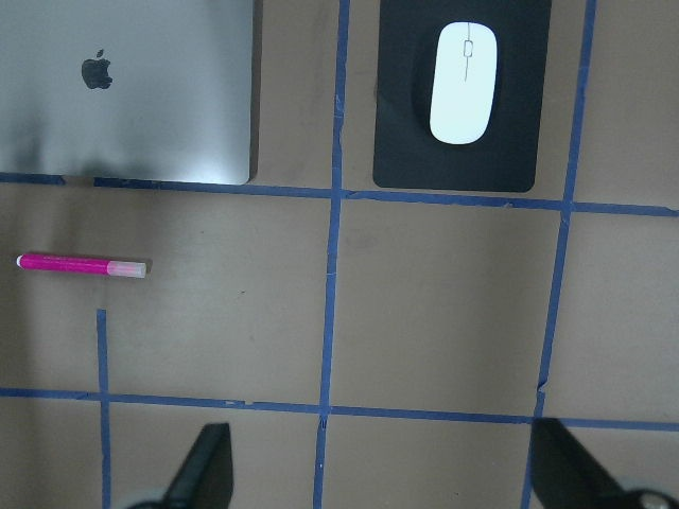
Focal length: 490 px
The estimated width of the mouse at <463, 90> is 0.059 meters.
